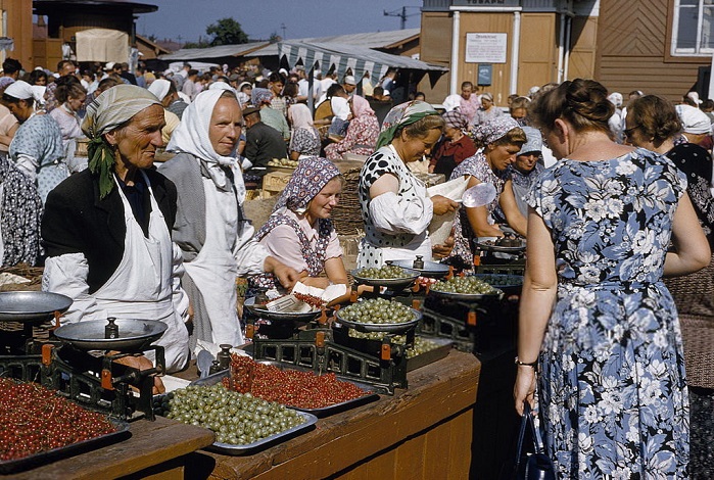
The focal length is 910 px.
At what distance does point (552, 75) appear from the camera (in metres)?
20.1

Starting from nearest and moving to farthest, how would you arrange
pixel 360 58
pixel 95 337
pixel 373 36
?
1. pixel 95 337
2. pixel 360 58
3. pixel 373 36

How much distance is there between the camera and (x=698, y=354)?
3715 millimetres

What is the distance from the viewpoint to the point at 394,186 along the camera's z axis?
4.19 metres

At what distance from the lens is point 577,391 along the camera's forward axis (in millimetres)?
2770

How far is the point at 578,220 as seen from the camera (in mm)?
2711

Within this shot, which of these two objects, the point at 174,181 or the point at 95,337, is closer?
the point at 95,337

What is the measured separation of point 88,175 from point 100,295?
1.25 feet

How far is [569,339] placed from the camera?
2.78 metres

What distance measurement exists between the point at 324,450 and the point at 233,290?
1.37m

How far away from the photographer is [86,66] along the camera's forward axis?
20609mm

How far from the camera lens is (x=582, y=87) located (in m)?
2.83

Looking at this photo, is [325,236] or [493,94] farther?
[493,94]

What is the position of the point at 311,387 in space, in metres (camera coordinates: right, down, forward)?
(-0.14, 0.45, 2.76)

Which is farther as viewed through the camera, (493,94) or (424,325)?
(493,94)

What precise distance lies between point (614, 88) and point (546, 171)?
65.0 feet

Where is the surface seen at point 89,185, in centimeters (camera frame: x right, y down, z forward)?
(-83, -17, 282)

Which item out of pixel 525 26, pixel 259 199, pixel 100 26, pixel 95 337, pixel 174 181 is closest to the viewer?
pixel 95 337

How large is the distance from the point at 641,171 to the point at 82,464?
180 centimetres

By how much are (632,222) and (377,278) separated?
124 cm

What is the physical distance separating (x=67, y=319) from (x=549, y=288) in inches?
58.0

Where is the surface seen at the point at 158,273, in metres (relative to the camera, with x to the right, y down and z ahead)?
(-0.65, 0.11, 2.97)

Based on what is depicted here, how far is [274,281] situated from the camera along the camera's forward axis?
3.92 metres
